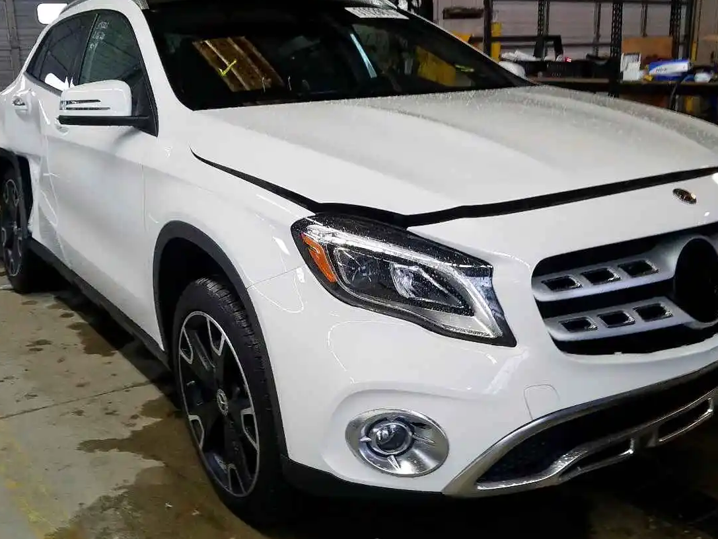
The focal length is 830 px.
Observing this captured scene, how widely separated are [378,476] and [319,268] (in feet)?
1.51

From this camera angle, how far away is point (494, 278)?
1.67 meters

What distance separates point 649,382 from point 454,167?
0.63 metres

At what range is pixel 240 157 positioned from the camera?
82.1 inches

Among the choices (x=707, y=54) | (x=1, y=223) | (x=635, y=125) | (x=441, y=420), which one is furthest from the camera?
(x=707, y=54)

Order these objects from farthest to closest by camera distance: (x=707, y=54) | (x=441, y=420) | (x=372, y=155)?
(x=707, y=54), (x=372, y=155), (x=441, y=420)

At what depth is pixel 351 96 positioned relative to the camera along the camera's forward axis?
8.71ft

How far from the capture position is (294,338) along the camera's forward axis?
1.79m

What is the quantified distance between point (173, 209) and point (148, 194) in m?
0.22

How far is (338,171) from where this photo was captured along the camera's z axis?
1869 millimetres

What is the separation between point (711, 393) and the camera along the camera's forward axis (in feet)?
6.42

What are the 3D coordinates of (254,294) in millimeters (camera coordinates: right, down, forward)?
(-242, 58, 1906)

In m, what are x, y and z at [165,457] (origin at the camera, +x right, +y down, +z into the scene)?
(-0.64, 0.62, 2.69)

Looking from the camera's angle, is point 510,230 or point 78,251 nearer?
point 510,230

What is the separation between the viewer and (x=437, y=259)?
1.70 m

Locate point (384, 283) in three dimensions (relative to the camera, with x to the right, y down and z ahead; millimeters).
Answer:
(52, 29, 1731)

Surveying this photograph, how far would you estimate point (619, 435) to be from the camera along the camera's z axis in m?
1.78

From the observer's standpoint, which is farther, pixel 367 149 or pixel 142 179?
pixel 142 179

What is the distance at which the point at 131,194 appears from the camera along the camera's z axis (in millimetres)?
2580

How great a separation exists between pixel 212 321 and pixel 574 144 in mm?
1022

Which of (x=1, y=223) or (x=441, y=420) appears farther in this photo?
(x=1, y=223)

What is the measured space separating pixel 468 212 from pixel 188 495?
1.30 meters

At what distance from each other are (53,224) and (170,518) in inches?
67.2
